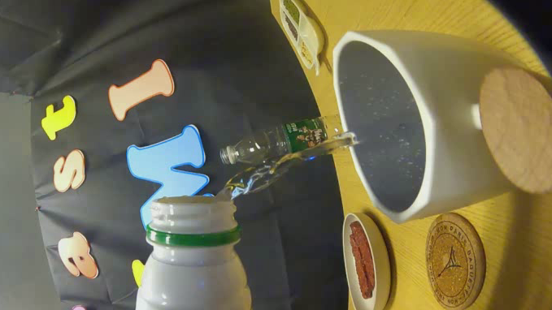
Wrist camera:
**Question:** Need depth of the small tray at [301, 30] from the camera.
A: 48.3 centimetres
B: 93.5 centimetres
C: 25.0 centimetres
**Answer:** A

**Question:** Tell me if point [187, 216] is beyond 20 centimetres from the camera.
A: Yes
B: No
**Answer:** B

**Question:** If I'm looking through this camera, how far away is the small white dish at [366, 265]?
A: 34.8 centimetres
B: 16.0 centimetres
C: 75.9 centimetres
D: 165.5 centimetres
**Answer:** A

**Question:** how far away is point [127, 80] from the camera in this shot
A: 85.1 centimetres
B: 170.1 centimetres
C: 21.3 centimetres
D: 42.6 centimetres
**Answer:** A

